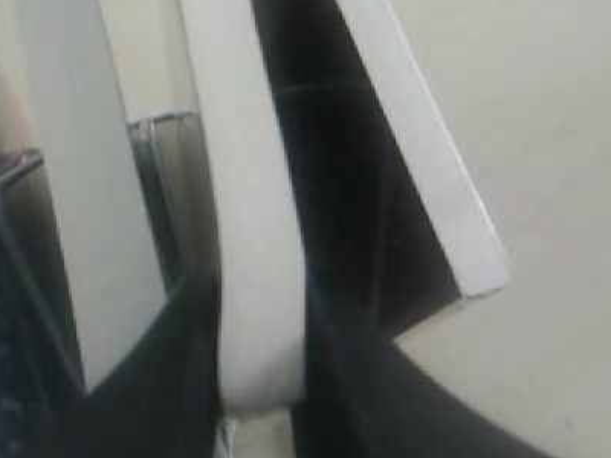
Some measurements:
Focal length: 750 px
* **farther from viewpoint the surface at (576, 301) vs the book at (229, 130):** The surface at (576, 301)
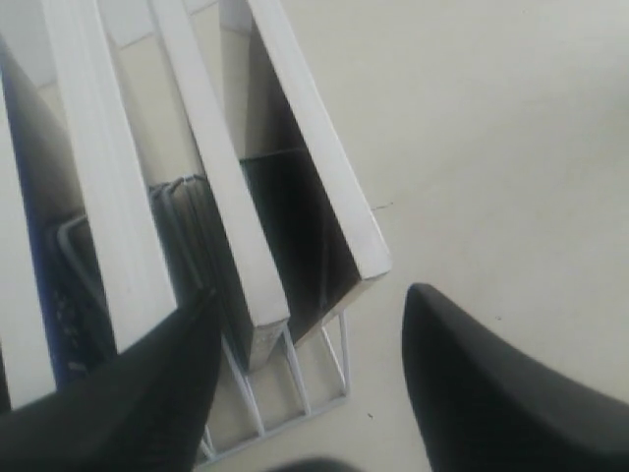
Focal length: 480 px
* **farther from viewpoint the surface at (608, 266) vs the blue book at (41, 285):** The surface at (608, 266)
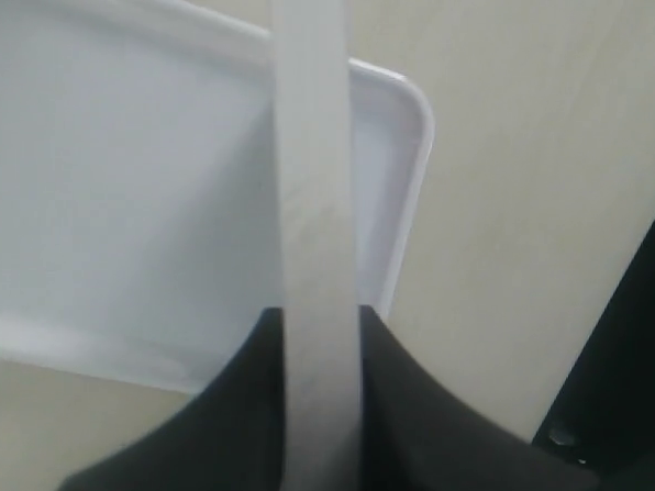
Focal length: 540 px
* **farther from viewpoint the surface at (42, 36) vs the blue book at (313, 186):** The surface at (42, 36)
